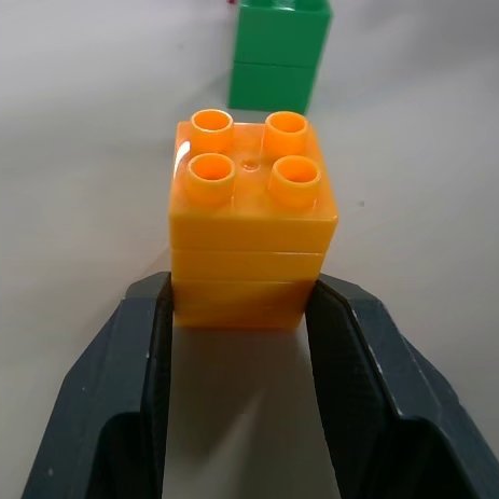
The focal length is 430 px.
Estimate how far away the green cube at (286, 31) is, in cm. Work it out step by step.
True size ≈ 3.1 cm
Opposite edges: (238, 28), (326, 34)
Size in pixels = √((326 - 238)² + (34 - 28)²) = 88 px
Distance = focal length × true size / size in pixels = 430 × 3.1 / 88 = 15.1 cm
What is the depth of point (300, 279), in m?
0.09
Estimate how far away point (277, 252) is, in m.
0.09
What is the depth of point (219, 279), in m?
0.10
